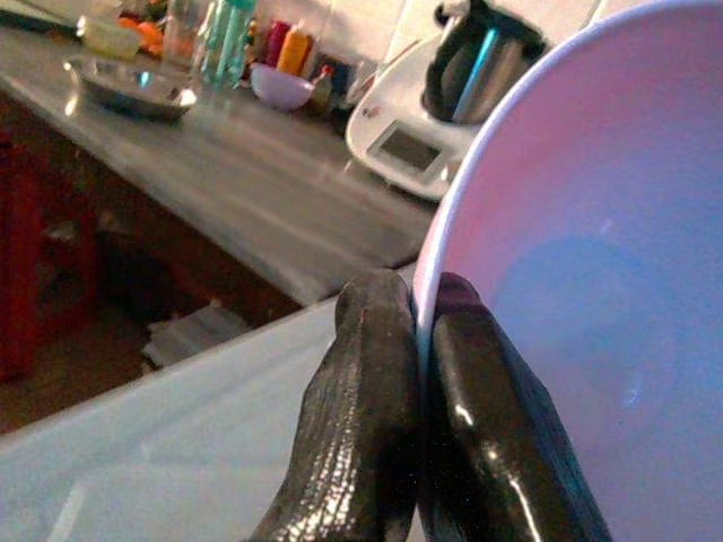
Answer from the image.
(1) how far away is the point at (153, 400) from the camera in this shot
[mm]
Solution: 204 mm
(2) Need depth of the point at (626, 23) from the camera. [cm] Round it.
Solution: 8 cm
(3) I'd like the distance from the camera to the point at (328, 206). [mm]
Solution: 533 mm
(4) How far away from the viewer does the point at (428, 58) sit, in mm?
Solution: 809 mm
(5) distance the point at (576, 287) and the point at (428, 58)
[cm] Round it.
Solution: 77 cm
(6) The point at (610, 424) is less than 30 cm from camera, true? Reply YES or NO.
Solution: YES
